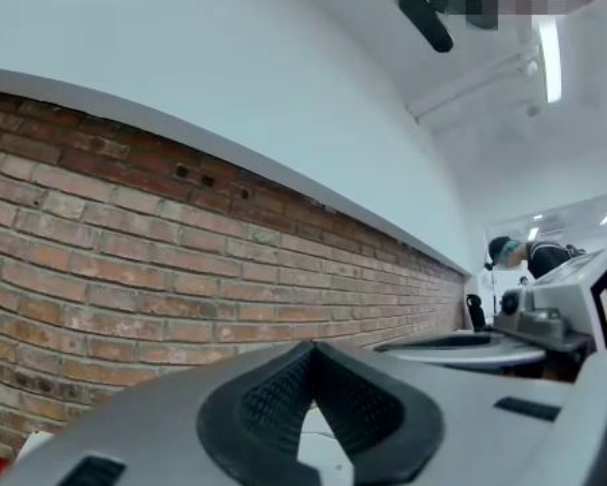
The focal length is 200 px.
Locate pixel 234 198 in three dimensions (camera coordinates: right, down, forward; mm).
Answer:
(-210, -136, 599)

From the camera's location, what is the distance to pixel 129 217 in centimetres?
41.3

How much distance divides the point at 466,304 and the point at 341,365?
318.6 cm

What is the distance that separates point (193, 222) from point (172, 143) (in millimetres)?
247

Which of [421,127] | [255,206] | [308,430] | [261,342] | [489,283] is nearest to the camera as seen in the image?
[308,430]

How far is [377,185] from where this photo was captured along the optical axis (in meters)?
0.889

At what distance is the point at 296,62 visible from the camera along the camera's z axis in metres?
0.701

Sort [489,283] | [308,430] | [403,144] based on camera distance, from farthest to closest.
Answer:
[489,283], [403,144], [308,430]

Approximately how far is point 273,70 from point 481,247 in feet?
10.699

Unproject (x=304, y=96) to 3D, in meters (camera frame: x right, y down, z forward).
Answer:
(0.002, -0.564, 0.683)

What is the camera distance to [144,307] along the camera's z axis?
1.312 feet

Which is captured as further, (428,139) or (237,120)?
(428,139)

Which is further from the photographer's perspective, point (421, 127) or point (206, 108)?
point (421, 127)

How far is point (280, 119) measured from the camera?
58.2 cm

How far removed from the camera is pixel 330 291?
0.773m

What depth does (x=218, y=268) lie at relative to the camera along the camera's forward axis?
1.750 feet

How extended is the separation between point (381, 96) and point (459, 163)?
2.383m

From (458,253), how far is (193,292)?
2.328 m

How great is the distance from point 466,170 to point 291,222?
361.6 centimetres

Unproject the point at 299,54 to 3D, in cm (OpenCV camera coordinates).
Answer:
(-2.5, -85.8, 73.0)

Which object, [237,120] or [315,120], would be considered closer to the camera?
[237,120]

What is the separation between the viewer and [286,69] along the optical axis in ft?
2.127

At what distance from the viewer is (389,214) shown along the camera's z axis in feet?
2.978
